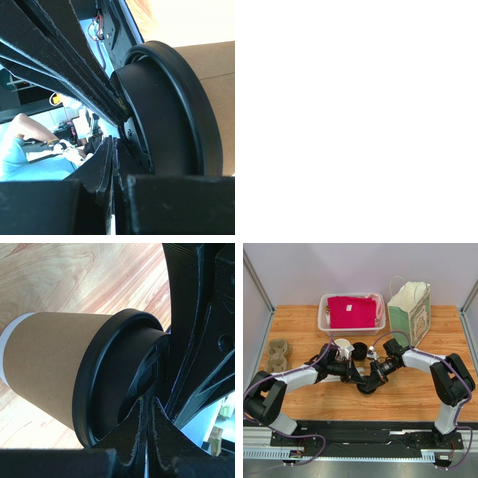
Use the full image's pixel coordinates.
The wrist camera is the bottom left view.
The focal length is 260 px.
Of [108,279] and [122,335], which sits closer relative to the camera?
[122,335]

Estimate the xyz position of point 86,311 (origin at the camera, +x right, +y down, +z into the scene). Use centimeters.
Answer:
(-2.8, -4.5, 24.8)

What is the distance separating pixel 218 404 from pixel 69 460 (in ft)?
3.191

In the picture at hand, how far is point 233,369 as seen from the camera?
5.69 inches

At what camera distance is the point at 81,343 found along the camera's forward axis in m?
0.139

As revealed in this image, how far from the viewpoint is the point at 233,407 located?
4.084 m

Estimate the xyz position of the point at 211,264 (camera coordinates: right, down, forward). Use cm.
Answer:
(4.1, -4.2, 11.1)

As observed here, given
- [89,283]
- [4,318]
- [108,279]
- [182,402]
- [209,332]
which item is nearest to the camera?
[209,332]

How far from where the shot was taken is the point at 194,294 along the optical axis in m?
0.119

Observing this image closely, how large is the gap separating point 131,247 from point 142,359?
0.197m

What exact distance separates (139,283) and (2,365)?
19.5cm

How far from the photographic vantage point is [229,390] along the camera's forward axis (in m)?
0.162

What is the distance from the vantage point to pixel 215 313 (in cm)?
11.4

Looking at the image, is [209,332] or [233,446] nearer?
[209,332]

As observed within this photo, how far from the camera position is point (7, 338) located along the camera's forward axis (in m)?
0.178

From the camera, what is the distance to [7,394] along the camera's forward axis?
0.198m
